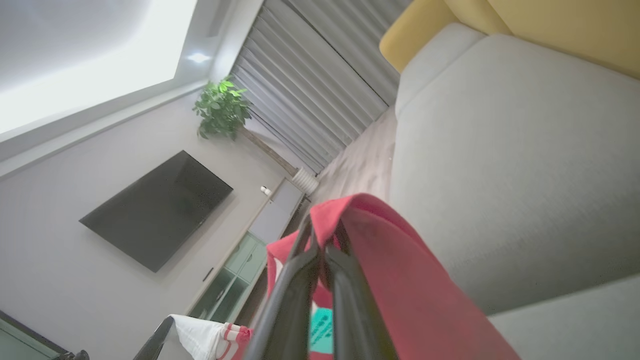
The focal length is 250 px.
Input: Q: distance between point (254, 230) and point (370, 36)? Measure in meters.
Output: The distance is about 2.715 meters.
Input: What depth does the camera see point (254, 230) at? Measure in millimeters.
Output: Depth: 2541 millimeters.
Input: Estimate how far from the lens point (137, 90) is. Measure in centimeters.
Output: It's roughly 272.0 centimeters from the lens.
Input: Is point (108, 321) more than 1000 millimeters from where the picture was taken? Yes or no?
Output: yes
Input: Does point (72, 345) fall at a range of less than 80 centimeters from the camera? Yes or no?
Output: no
